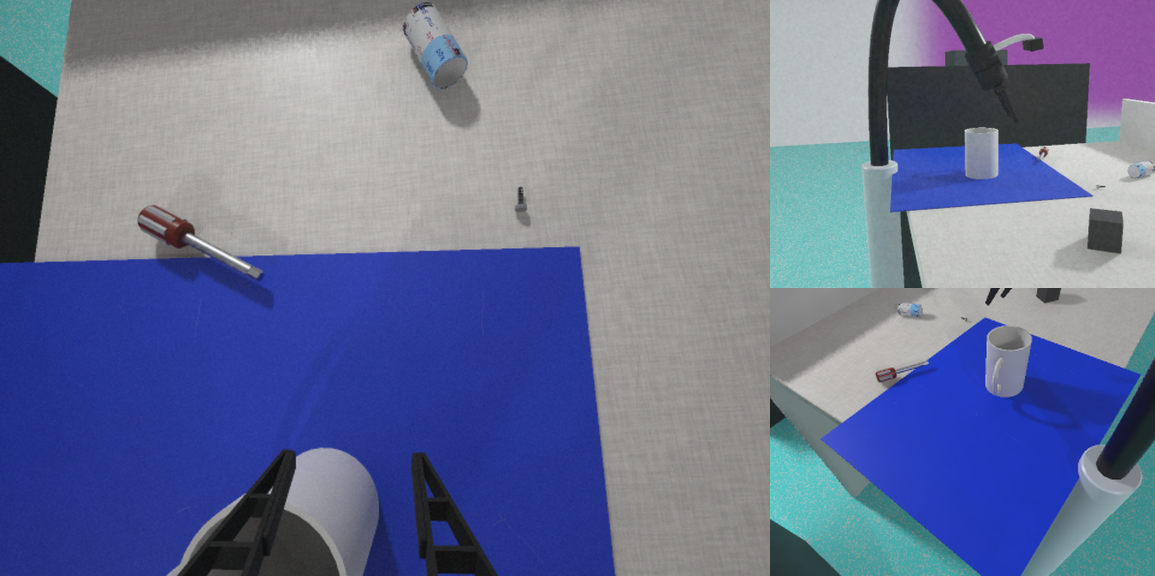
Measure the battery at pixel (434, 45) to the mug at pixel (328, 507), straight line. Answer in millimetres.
339 mm.
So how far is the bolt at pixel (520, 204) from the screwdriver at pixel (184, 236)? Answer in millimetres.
274 mm.
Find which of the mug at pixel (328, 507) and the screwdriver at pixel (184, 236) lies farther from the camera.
The screwdriver.
